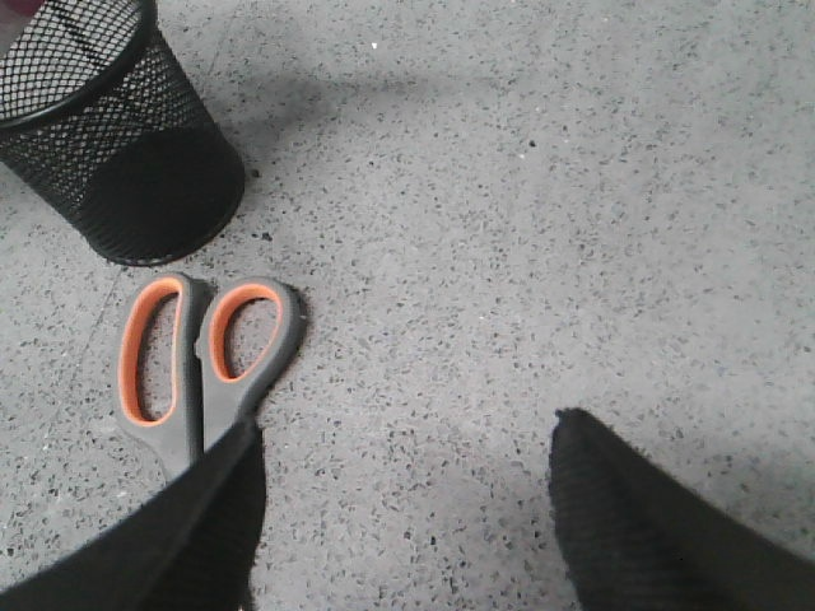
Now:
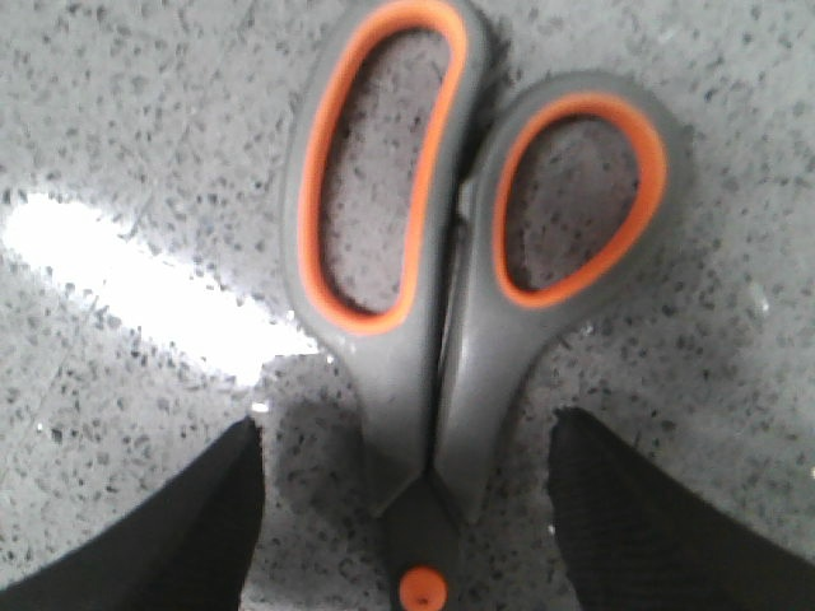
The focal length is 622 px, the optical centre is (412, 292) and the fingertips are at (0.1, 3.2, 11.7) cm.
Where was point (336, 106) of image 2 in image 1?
[137, 333]
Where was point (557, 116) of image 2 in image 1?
[237, 299]
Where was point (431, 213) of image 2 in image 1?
[178, 359]
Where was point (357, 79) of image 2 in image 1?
[149, 322]
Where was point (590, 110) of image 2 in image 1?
[253, 293]
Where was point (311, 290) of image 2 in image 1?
[129, 415]
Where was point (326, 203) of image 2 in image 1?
[141, 380]
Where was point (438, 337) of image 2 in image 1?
[200, 417]
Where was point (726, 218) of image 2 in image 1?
[335, 317]
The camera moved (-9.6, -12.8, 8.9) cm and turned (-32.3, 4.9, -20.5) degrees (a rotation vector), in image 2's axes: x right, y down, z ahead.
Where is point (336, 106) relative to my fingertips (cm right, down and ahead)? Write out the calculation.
Same point in image 1: (137, 333)
Lens distortion: small
Without the rotation = (137, 333) rotated by (32.3, -4.9, 20.5) degrees = (86, -192)
Parallax in y = -192 − 106 = -298 px
Pixels from centre = -192 − 292 = -484 px
Depth = (focal length × move down − pixels from centre × move ahead) ÷ parallax = (622 × (-12.8) − (-484) × 8.9) ÷ (-298) = (-7961.6 − (-4307.6)) ÷ (-298) = -3654 ÷ (-298) = 12.3 cm
Right of the camera = (x − centre x) × depth ÷ focal length = (336 − 412) × 12.3 ÷ 622 = -1.5 cm
Down from the camera = (y − centre y) × depth ÷ focal length = (106 − 292) × 12.3 ÷ 622 = -3.7 cm
From the fingertips = (right, down, depth) − fingertips = (-1.5, -3.7, 12.3) − (0.1, 3.2, 11.7) = (-1.6, -6.9, 0.6) cm
Between the fingers? no
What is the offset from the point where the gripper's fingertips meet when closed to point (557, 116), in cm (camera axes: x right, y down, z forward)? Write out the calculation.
Same point in image 1: (237, 299)
Lens distortion: small
Without the rotation = (237, 299) rotated by (32.3, -4.9, 20.5) degrees = (218, -186)
Parallax in x = 218 − 557 = -339 px
Pixels from centre = 218 − 412 = -194 px
Depth = (focal length × move right − pixels from centre × move ahead) ÷ parallax = (622 × (-9.6) − (-194) × 8.9) ÷ (-339) = (-5971.2 − (-1726.6)) ÷ (-339) = -4244.6 ÷ (-339) = 12.5 cm
Right of the camera = (x − centre x) × depth ÷ focal length = (557 − 412) × 12.5 ÷ 622 = 2.9 cm
Down from the camera = (y − centre y) × depth ÷ focal length = (116 − 292) × 12.5 ÷ 622 = -3.5 cm
From the fingertips = (right, down, depth) − fingertips = (2.9, -3.5, 12.5) − (0.1, 3.2, 11.7) = (2.8, -6.7, 0.8) cm
Between the fingers? no
